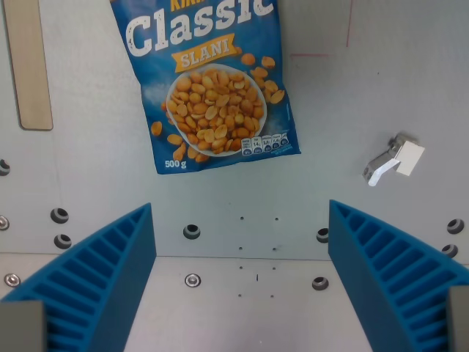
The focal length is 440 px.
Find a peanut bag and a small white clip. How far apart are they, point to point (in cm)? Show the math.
Peanut bag: pixel (212, 89), depth ≈ 36.3 cm
Small white clip: pixel (393, 160), depth ≈ 40.6 cm
Difference across the image ≈ 17.2 cm
Depth difference = 40.6 - 36.3 = 4.3 cm
Distance = √(difference across the image² + depth difference²) = √(17.2² + 4.3²) = 17.7 cm
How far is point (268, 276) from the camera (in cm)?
46.9
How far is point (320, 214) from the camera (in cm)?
44.4
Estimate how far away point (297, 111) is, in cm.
40.4
